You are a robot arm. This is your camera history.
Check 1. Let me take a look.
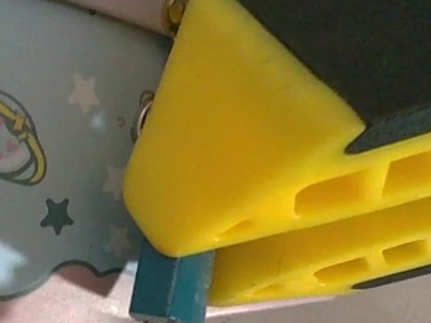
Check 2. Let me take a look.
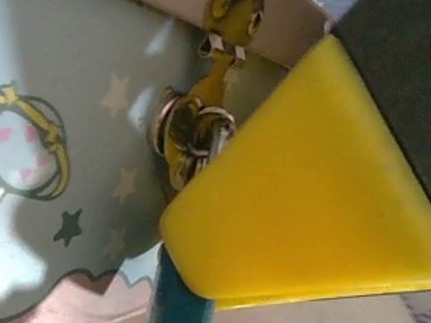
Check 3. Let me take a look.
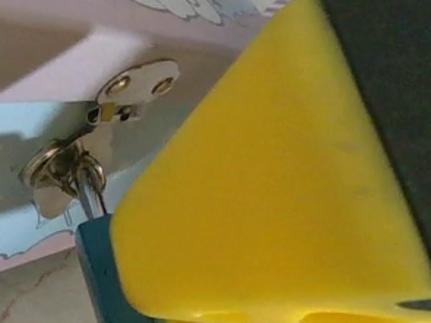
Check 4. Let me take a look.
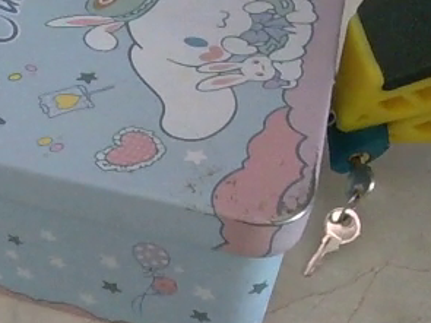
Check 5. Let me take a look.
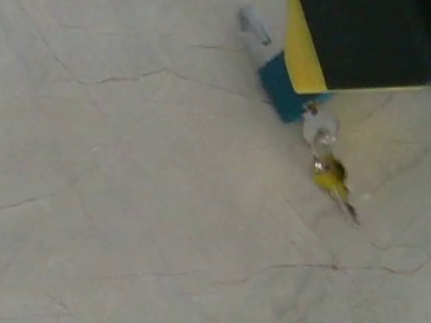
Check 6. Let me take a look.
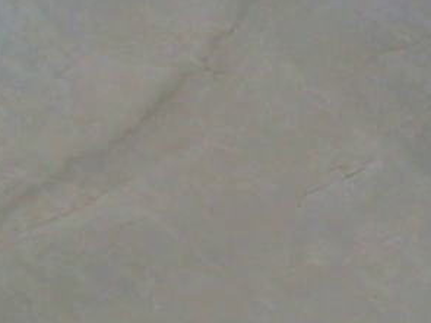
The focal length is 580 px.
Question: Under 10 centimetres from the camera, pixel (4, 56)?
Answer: No.

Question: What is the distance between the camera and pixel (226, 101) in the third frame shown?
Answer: 6.5 centimetres.

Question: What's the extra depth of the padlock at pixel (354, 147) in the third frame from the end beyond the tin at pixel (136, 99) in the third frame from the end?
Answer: 4.8 centimetres.

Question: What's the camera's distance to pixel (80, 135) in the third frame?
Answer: 10.1 centimetres.

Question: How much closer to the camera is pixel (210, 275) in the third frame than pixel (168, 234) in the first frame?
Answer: 2.4 centimetres.

